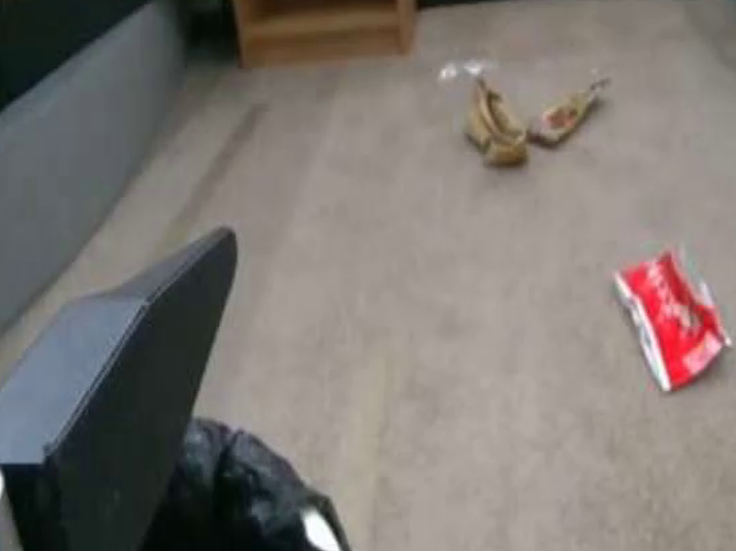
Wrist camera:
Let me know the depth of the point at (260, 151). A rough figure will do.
Somewhere near 125 cm.

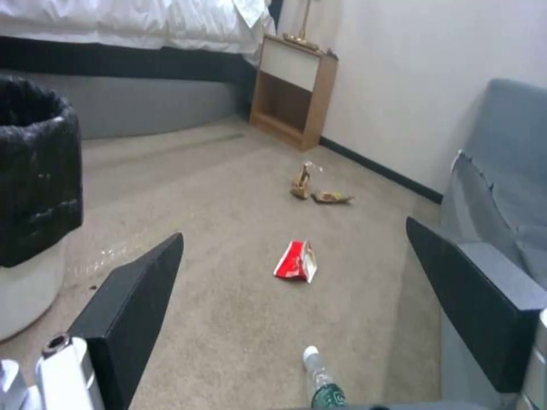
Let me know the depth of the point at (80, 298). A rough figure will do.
Somewhere near 54 cm.

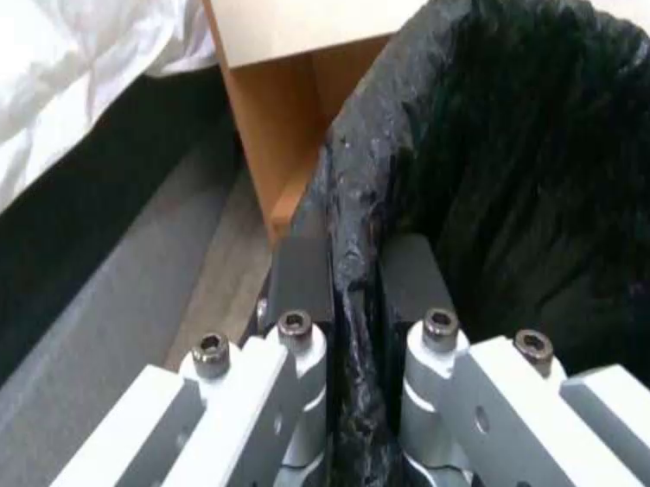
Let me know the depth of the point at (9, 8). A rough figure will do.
Somewhere near 35 cm.

